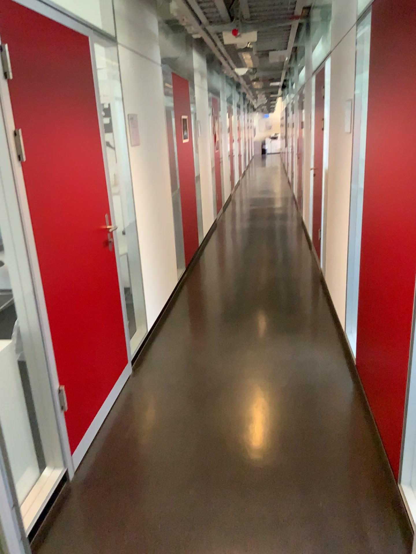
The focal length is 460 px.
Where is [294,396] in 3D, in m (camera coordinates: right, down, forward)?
(0.53, 0.76, 2.80)

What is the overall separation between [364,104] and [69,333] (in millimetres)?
1806

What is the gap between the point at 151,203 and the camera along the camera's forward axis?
390 cm

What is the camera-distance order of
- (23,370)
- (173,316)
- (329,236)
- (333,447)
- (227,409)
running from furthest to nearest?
(173,316) > (329,236) > (227,409) > (333,447) > (23,370)

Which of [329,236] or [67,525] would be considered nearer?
[67,525]

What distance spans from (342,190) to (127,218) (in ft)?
4.98

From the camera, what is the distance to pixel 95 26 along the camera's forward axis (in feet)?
8.65

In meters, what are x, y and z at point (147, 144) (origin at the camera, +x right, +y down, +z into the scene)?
(-0.50, -1.05, 3.84)

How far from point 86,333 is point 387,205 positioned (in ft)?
5.44

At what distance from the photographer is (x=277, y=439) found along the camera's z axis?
243 centimetres

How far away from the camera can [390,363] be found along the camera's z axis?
2160 mm

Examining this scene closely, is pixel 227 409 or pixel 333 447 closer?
pixel 333 447

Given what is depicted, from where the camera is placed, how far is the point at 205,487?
213 centimetres

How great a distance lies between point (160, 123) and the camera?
13.9ft

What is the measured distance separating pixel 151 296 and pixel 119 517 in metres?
2.03

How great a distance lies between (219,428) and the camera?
2543 millimetres

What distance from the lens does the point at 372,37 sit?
1.96 metres

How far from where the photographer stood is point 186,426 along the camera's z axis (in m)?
2.58

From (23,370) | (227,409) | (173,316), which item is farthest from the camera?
(173,316)

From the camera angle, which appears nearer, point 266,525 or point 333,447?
point 266,525

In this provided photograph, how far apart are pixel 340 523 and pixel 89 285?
166 cm

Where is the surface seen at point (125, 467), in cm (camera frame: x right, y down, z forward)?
(-40, 98, 229)

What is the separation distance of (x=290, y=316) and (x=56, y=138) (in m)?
2.58
